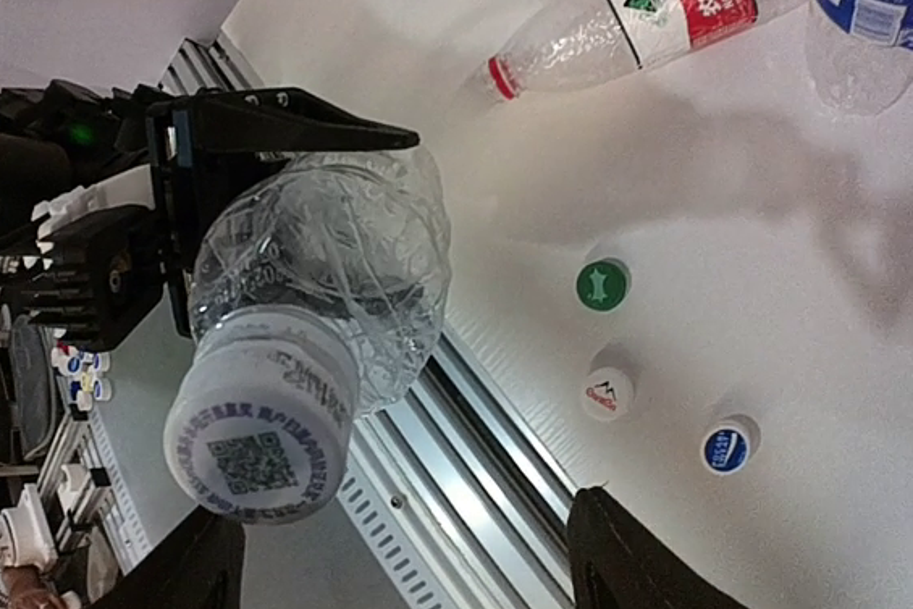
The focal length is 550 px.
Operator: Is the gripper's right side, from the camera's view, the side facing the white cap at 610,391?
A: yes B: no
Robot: A
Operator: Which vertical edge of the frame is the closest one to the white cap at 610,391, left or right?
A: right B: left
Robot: A
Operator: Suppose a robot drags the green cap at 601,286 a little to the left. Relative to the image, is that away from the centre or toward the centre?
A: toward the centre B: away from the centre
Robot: A
